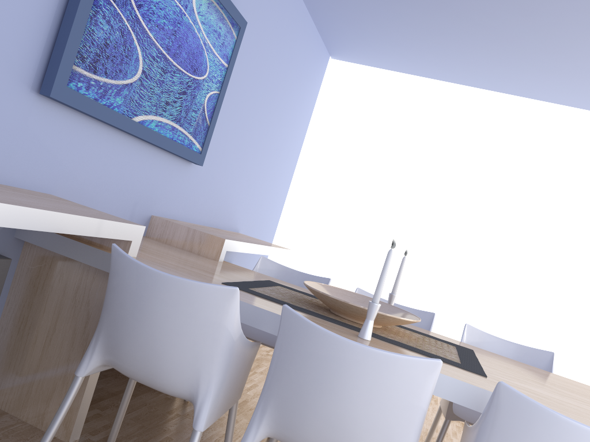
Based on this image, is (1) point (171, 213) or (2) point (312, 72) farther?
(2) point (312, 72)

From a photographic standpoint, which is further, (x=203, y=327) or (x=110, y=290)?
(x=110, y=290)

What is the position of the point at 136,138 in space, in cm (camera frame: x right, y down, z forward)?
(-77, -40, 249)

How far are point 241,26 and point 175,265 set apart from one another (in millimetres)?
1625

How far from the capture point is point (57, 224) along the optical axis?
1.50 meters

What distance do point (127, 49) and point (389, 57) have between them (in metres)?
2.91

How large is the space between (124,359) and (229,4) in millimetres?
2054

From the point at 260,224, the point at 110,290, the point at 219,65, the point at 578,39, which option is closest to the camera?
the point at 110,290

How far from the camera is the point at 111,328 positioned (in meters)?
1.54

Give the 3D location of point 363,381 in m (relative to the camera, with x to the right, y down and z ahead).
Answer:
(0.17, 0.40, 1.28)

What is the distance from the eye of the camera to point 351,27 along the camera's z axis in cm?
415

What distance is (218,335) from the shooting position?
1459mm

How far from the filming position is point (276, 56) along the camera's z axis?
3761mm

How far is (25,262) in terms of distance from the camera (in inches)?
78.9

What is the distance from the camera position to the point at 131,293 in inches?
58.6

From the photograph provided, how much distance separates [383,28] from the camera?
13.0ft

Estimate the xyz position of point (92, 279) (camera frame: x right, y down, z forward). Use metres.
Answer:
(-0.76, 0.22, 1.92)

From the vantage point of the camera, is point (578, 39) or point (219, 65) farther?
point (578, 39)

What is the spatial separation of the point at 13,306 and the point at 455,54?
3.54 m

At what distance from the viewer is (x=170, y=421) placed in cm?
231

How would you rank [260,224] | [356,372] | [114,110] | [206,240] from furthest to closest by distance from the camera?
[260,224] > [206,240] > [114,110] > [356,372]

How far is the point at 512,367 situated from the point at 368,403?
3.56 feet

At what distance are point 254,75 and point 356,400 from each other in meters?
2.68
